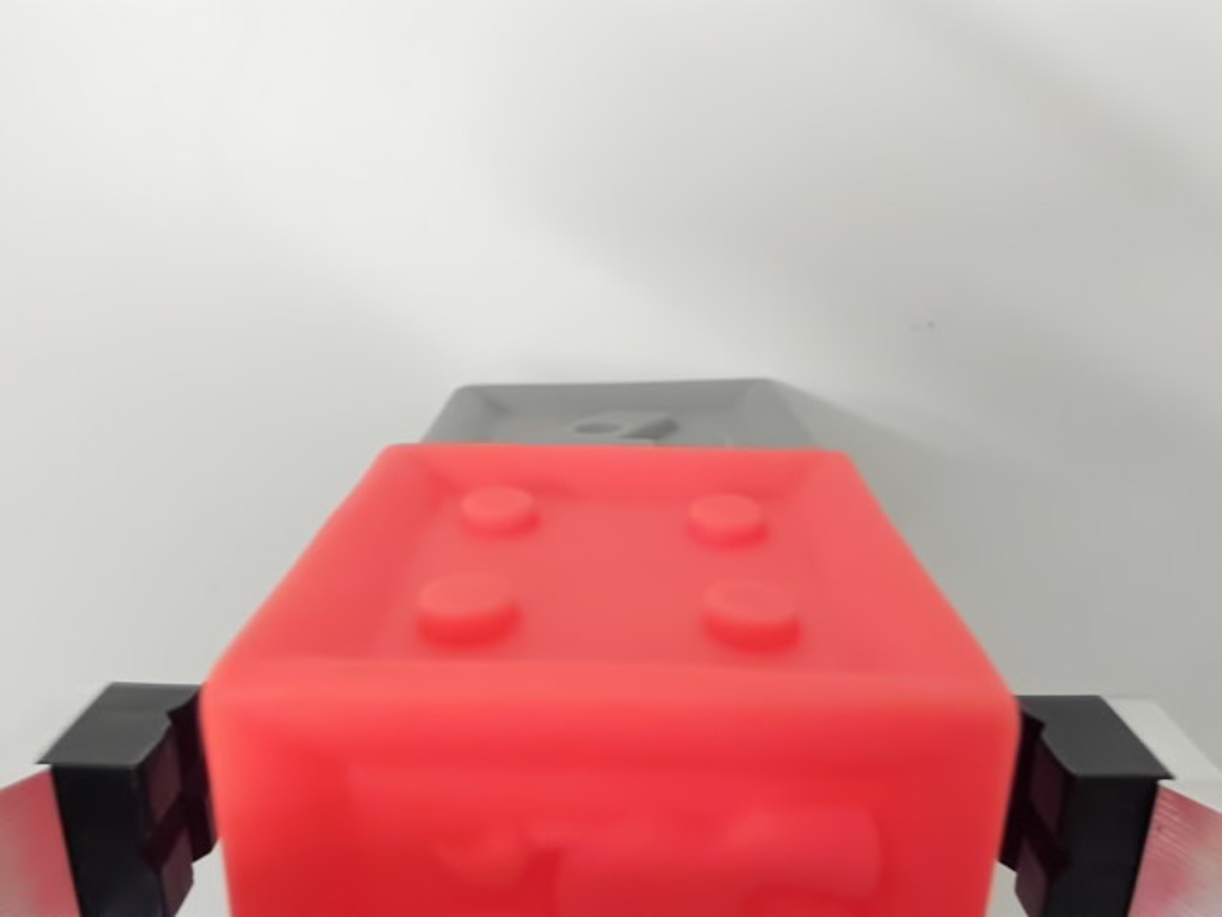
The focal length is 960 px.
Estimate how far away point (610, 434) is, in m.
0.14
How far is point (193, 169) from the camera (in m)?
0.15
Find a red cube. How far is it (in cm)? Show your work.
Pixel: (554, 679)
Opposite edges: (210, 681), (999, 681)
Span in the image = 999 - 210 = 789 px
Real span ≈ 5.4 cm
Depth = focal length × real span / span in the image = 960 × 5.4 / 789 = 6.6 cm
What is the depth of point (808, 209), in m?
0.15
